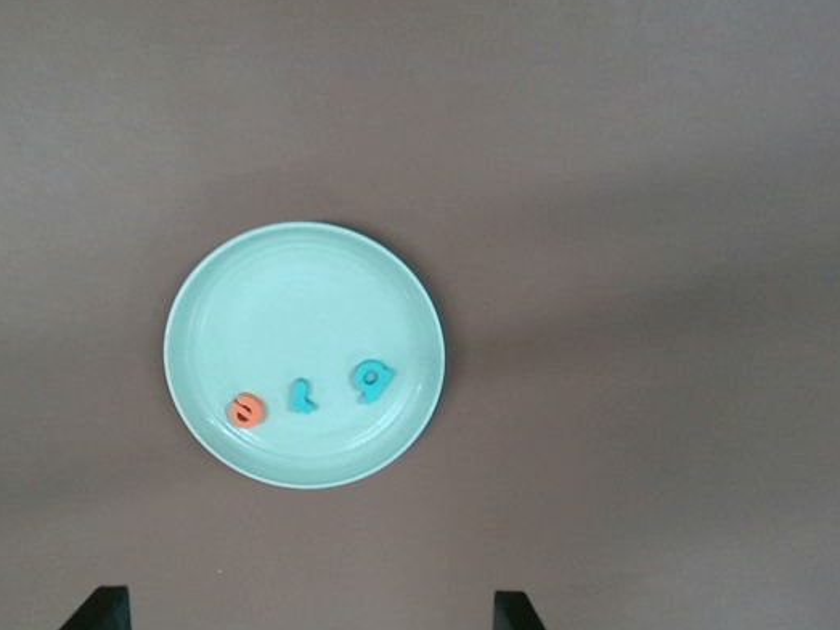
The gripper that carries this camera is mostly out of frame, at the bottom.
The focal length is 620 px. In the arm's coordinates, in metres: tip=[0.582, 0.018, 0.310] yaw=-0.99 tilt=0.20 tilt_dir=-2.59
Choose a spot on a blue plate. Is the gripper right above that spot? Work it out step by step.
Blue plate: at (302, 319)
Going straight down, the gripper lands at: (341, 328)
Gap right in the image ≈ -0.028 m
Gap up in the image ≈ 0.008 m
Image right, in the arm's axes = (cos(yaw), sin(yaw)) = (cos(-0.99), sin(-0.99)) = (0.549, -0.836)
Image up, in the arm's axes = (-sin(yaw), cos(yaw)) = (0.836, 0.549)
Move = gap right × image right + gap up × image up = -0.028 × (0.549, -0.836) + 0.008 × (0.836, 0.549) = (-0.009, 0.028) m
Goal = tip + move = (0.582, 0.018) + (-0.009, 0.028) = (0.573, 0.046) m
Distance to move = √((-0.009)² + 0.028²) = 0.029 m
Lined up (within 0.02 m)? 0.029 ≥ 0.02, so no
